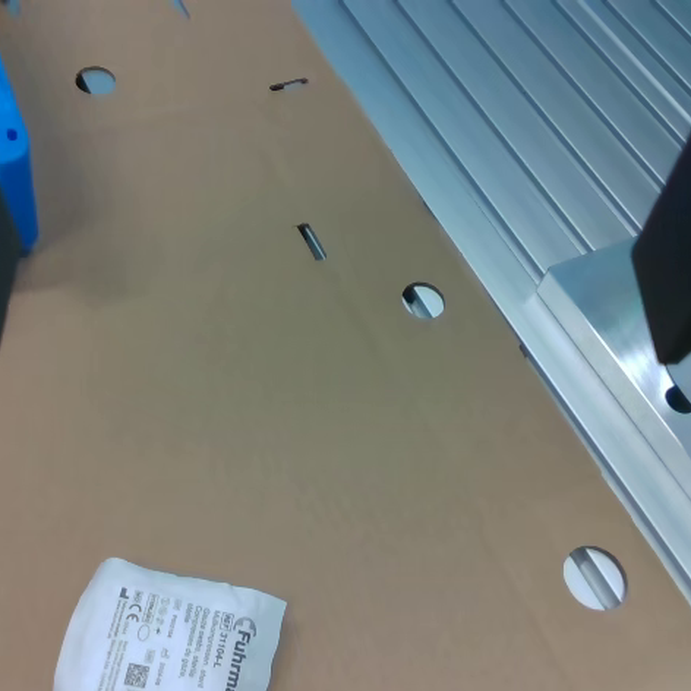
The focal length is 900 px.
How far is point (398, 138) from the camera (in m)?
0.586
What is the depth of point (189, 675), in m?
0.363
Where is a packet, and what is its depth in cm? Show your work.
Pixel: (172, 636)
Edges: (68, 626), (269, 672)
Size in the image = √((269 − 68)² + (672 − 626)²) = 206 px
Actual size ≈ 8.5 cm
Depth = focal length × actual size / size in the image = 900 × 8.5 / 206 = 37.1 cm
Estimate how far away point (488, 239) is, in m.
0.549
